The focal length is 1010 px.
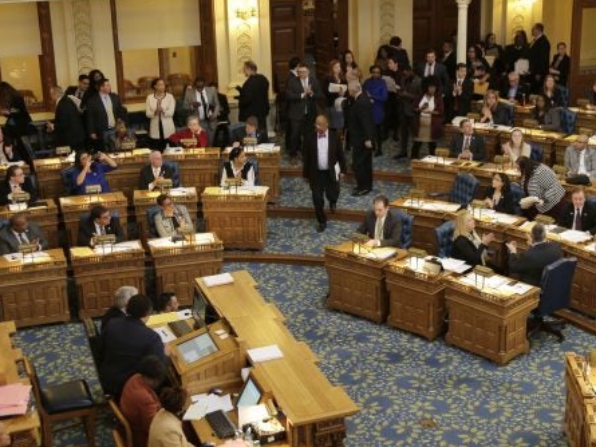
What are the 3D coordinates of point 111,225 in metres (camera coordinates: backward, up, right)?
(-12.31, -0.02, -2.23)

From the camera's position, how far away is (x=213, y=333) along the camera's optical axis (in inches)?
350

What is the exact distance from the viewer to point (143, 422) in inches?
302

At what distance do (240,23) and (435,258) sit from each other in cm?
1005

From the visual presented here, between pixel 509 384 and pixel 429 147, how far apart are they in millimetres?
7479

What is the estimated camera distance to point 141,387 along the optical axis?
764 cm

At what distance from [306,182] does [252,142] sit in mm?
1282

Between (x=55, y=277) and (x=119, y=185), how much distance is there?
367cm

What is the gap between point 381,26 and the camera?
2124 centimetres

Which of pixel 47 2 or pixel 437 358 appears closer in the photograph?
pixel 437 358

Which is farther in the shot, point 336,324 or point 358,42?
point 358,42

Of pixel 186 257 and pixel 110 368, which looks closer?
pixel 110 368

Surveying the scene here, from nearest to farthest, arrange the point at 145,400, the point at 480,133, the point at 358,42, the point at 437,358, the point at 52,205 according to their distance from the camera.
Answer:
the point at 145,400 → the point at 437,358 → the point at 52,205 → the point at 480,133 → the point at 358,42

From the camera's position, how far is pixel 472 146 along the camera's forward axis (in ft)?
48.5

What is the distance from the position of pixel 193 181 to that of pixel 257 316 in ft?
20.1

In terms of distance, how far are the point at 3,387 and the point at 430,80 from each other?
1040cm

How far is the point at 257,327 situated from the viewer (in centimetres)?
912

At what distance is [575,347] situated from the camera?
424 inches

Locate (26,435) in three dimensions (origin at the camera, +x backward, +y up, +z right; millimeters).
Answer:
(-7755, -1585, -2029)

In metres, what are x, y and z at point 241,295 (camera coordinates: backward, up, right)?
(-9.86, -0.69, -0.54)

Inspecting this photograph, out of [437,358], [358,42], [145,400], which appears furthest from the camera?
[358,42]

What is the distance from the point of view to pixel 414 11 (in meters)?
21.7

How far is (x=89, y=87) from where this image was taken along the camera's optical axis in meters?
16.1
